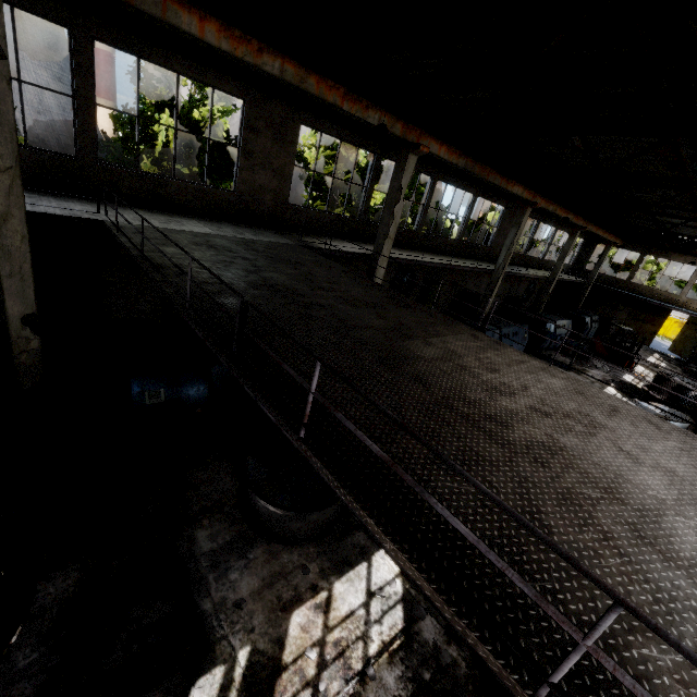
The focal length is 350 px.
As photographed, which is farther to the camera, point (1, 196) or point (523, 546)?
point (1, 196)

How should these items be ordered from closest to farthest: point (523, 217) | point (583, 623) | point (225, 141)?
1. point (583, 623)
2. point (225, 141)
3. point (523, 217)

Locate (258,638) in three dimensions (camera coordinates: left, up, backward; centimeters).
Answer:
(125, -404, -485)

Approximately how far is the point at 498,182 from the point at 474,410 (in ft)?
49.4

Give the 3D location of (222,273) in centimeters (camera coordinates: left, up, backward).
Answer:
(218, 129, -603)

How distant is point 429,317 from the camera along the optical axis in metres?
6.78

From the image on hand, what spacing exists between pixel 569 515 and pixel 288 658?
4.41 metres

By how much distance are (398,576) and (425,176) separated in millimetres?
32145

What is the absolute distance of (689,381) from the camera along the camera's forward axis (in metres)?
16.8

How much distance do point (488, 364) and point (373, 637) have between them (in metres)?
4.43

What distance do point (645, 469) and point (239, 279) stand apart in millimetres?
5947

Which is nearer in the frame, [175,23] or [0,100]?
[0,100]

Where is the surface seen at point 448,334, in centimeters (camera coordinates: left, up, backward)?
(-172, 24, -602)

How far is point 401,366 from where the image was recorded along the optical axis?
4312 mm

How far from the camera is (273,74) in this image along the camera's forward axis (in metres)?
7.86

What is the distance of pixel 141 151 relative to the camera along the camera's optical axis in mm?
13797

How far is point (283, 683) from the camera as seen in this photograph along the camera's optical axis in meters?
4.48

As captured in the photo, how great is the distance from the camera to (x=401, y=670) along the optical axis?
16.1 feet

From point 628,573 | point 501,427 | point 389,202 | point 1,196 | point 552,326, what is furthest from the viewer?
point 552,326

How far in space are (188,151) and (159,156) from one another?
2278mm

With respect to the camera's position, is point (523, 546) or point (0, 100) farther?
point (0, 100)

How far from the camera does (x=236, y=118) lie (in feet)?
253

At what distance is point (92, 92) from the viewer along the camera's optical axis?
826cm
